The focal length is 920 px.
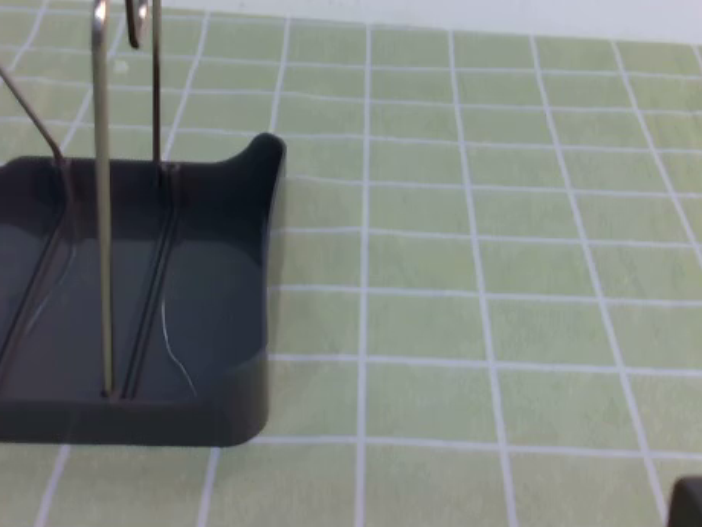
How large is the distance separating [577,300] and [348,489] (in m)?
0.168

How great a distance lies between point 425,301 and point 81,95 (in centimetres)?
27.5

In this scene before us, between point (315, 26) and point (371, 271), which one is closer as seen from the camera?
point (371, 271)

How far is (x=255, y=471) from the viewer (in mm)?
369

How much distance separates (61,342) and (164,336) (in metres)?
0.045

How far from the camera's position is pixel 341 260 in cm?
47.7

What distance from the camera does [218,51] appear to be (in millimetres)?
637

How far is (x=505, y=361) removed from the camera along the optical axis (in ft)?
1.400

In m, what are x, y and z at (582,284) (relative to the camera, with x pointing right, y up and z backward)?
(0.119, -0.011, -0.473)

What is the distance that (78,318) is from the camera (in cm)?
43.2

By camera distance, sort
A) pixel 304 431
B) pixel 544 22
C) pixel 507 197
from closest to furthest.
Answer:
pixel 304 431, pixel 507 197, pixel 544 22

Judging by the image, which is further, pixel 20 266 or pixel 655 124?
pixel 655 124

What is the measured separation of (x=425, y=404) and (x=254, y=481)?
0.084 metres

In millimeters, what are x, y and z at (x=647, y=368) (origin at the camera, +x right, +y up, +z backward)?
(138, -49, -429)

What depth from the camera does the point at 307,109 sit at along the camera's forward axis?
0.589m

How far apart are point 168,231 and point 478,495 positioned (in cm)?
21.0

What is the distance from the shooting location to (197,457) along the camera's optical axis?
14.63 inches

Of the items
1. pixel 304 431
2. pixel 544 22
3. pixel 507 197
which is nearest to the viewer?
pixel 304 431

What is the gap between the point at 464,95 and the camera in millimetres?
613

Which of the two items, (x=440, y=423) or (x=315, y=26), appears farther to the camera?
(x=315, y=26)

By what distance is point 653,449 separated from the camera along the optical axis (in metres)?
0.392

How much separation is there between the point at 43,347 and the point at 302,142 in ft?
0.690

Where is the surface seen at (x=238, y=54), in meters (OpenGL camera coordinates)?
(-0.076, 0.142, -0.636)
